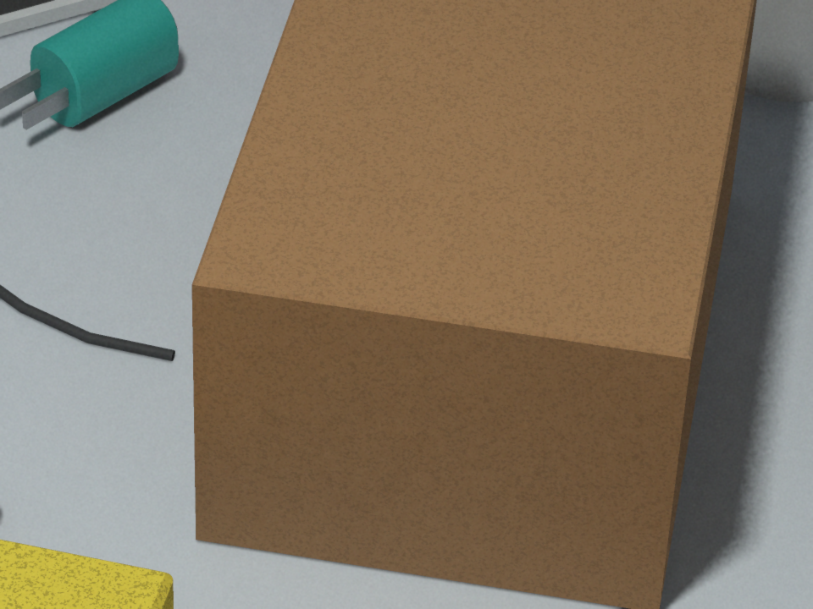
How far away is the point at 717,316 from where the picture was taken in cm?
91.1

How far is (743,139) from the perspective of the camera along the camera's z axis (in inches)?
38.24

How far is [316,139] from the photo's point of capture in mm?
820

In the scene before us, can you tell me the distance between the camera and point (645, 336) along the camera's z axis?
2.518 feet

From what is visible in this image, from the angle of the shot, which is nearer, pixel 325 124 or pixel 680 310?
pixel 680 310

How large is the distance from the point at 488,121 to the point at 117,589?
0.511 ft

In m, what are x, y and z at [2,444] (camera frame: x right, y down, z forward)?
(-0.109, 0.038, 0.862)

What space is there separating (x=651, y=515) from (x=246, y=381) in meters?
0.11

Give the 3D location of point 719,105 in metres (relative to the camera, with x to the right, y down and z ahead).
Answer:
(0.082, -0.052, 0.836)

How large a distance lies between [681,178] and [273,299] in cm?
11.3

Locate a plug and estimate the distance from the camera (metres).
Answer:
(96, 62), 0.951 metres

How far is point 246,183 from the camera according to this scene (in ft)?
2.64

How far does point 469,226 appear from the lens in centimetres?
79.6

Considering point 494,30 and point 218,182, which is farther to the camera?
point 218,182

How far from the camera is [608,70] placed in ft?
2.77

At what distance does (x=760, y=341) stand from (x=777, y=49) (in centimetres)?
11.1

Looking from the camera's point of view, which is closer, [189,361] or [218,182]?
[189,361]

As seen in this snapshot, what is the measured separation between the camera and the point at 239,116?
97.2cm
